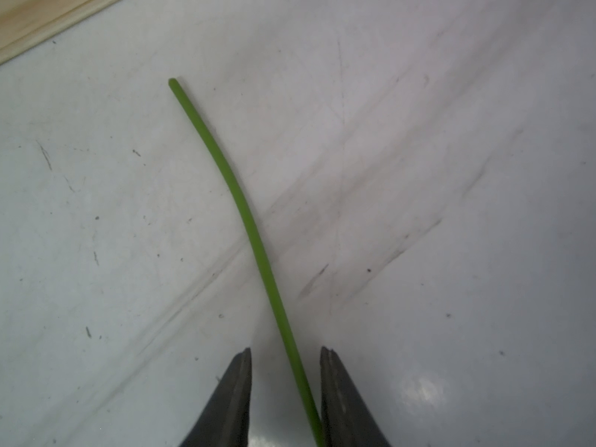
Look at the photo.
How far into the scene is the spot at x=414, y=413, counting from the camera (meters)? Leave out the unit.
0.091
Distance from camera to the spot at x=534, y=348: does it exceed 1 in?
yes
